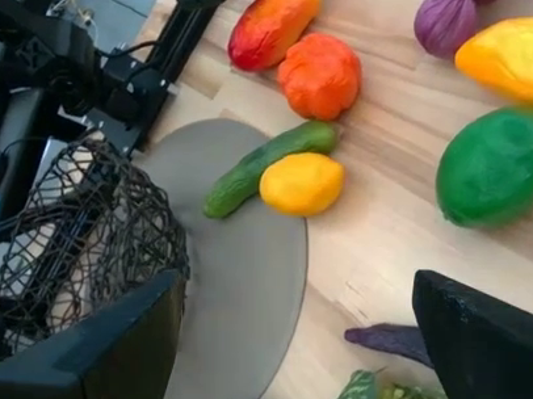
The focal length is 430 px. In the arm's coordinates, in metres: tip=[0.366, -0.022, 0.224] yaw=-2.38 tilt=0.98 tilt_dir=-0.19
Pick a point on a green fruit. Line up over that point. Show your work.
Green fruit: pixel (504, 158)
Going straight down, the gripper lands at: (514, 345)
Offset right in the image ≈ 0.027 m (measured in the arm's xy plane; from this camera angle, the point appears left of the landing spot)
Offset up in the image ≈ 0.100 m
Image right, in the arm's axes = (cos(yaw), sin(yaw)) = (cos(-2.38), sin(-2.38)) = (-0.724, -0.690)
Image up, in the arm's axes = (-sin(yaw), cos(yaw)) = (0.690, -0.724)
Move = offset right × image right + offset up × image up = 0.027 × (-0.724, -0.690) + 0.100 × (0.690, -0.724) = (0.049, -0.091) m
Target = tip + move = (0.366, -0.022) + (0.049, -0.091) = (0.415, -0.113) m
Distance to move = √(0.049² + (-0.091)²) = 0.103 m
Lined up before moving (within 0.02 m)? 0.103 ≥ 0.02, so no
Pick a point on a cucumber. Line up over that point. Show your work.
Cucumber: pixel (311, 138)
Going straight down, the gripper lands at: (514, 345)
Offset right in the image ≈ -0.125 m
Offset up in the image ≈ 0.189 m
Image right, in the arm's axes = (cos(yaw), sin(yaw)) = (cos(-2.38), sin(-2.38)) = (-0.724, -0.690)
Image up, in the arm's axes = (-sin(yaw), cos(yaw)) = (0.690, -0.724)
Move = offset right × image right + offset up × image up = -0.125 × (-0.724, -0.690) + 0.189 × (0.690, -0.724) = (0.221, -0.051) m
Target = tip + move = (0.366, -0.022) + (0.221, -0.051) = (0.587, -0.073) m
Distance to move = √(0.221² + (-0.051)²) = 0.227 m
Lined up before moving (within 0.02 m)? 0.227 ≥ 0.02, so no
